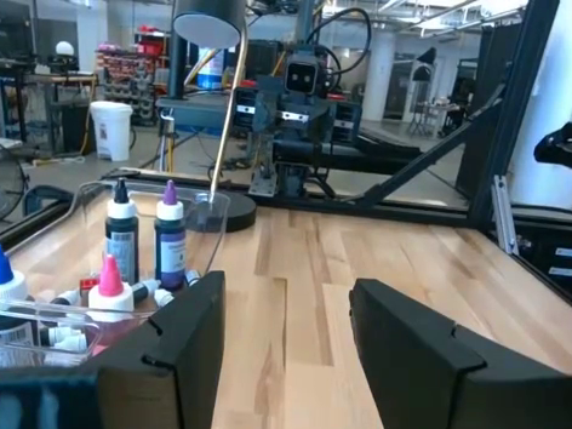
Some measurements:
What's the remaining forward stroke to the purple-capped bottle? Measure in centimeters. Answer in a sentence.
Only counting the approach direction, the purple-capped bottle is forward of the fingertip plane by 22.0 cm.
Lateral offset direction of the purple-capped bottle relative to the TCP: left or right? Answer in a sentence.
To grasp the purple-capped bottle, the jaws have to slide left.
